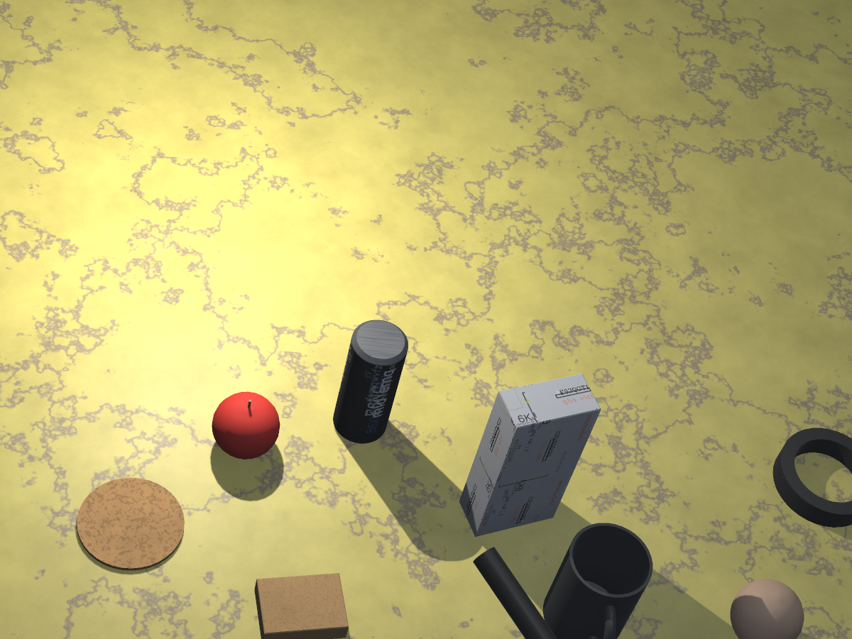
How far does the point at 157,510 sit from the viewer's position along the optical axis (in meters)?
1.508

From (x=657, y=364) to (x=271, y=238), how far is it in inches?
16.89

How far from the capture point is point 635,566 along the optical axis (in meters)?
1.484

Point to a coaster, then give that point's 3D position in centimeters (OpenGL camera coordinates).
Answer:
[130, 524], at (-26.8, -18.6, -149.3)

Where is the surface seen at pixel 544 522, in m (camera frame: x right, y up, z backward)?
(0.114, -0.195, -1.581)

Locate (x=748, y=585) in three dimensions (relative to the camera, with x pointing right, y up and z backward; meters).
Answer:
(0.298, -0.245, -1.517)

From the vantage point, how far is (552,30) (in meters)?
2.048

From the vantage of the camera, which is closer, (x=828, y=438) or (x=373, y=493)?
(x=373, y=493)

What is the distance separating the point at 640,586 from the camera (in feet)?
4.828

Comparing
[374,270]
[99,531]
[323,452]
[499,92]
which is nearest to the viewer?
[99,531]

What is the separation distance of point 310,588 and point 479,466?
0.191 meters

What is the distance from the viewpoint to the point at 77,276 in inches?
65.65

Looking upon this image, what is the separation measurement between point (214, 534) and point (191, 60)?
0.636 meters

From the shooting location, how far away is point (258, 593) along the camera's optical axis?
1.457 m

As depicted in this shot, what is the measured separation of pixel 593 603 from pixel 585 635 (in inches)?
2.11

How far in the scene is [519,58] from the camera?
200.4 cm

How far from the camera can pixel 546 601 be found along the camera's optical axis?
1510mm

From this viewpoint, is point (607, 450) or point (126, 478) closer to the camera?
point (126, 478)
